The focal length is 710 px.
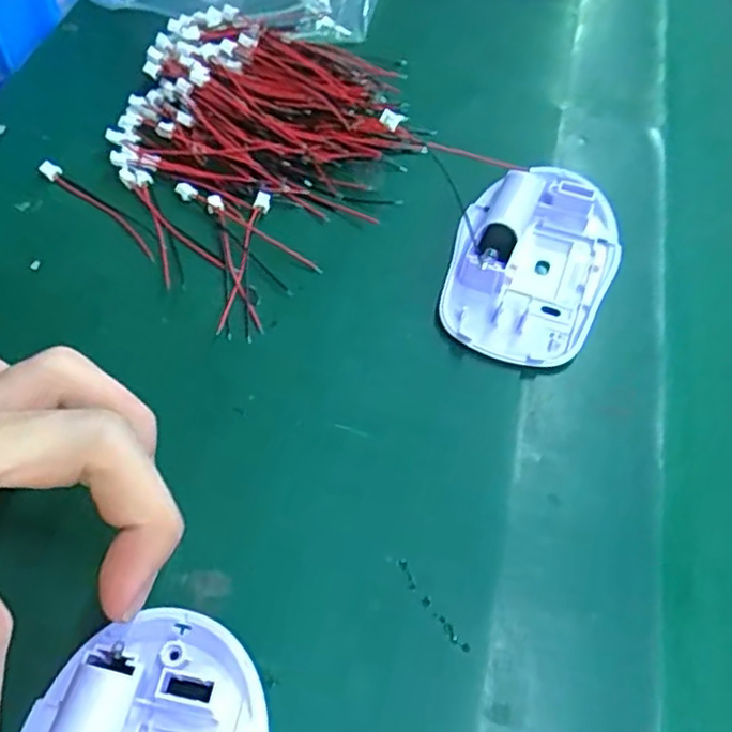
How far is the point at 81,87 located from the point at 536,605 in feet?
0.964

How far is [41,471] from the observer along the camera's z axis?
0.173 meters

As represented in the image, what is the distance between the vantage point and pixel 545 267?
283mm

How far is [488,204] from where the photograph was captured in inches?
11.69

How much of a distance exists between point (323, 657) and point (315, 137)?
20.6 centimetres

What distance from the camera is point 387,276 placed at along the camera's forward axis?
0.918 feet

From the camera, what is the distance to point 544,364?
25.7 cm

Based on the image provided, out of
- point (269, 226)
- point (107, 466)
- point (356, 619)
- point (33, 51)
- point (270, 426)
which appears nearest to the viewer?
point (107, 466)

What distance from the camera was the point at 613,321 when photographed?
0.270 metres

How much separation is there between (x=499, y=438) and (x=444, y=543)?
0.042 meters

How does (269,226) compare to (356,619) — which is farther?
(269,226)

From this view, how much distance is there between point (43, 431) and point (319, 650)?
96 mm

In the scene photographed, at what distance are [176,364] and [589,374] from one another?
0.484ft

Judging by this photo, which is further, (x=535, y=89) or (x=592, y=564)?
(x=535, y=89)

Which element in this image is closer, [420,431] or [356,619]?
[356,619]

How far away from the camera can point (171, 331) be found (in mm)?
259

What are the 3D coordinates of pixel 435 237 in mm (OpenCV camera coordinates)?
(28, -52, 289)

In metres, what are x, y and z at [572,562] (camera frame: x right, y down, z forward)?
(0.063, 0.060, 0.219)

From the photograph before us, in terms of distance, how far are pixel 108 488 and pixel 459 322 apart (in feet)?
0.460

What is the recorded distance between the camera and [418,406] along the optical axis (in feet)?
0.817

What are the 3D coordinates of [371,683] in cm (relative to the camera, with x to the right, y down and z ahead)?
(0.2, 8.8, 19.8)

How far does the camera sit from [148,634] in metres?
0.195

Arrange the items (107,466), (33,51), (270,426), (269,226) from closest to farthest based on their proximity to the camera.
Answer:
(107,466)
(270,426)
(269,226)
(33,51)
